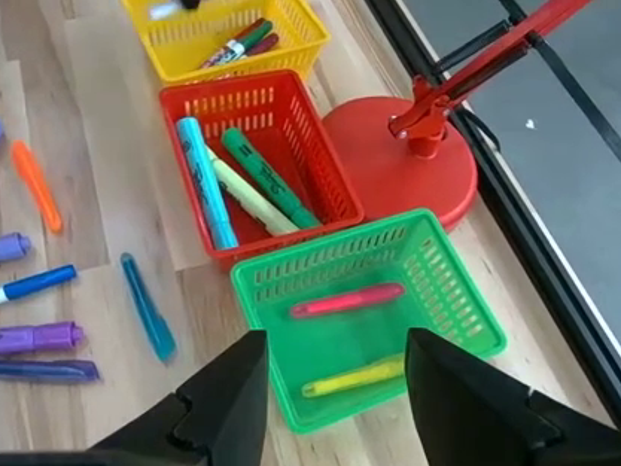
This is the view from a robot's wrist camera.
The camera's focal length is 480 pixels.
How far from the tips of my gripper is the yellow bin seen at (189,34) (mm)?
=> Straight-line range from the fingertips to the yellow bin seen at (189,34): 444 millimeters.
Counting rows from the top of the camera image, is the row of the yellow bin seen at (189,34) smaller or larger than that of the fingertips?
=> The row number is smaller for the yellow bin seen at (189,34).
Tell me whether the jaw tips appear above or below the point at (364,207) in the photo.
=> In the photo, the jaw tips are below the point at (364,207).
